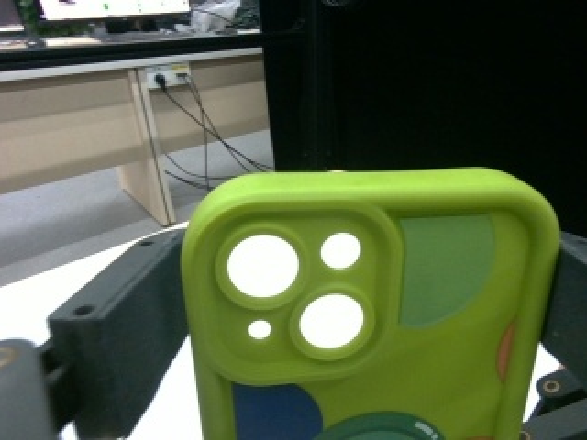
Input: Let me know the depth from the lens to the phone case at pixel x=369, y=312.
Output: 8.2 cm
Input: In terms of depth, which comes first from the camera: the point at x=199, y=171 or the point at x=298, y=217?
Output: the point at x=298, y=217
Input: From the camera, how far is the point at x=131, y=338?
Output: 7.2 cm
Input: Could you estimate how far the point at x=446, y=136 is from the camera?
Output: 111.2 cm
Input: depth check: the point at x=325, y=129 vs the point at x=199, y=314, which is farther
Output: the point at x=325, y=129
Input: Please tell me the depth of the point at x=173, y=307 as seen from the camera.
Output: 8.7 cm
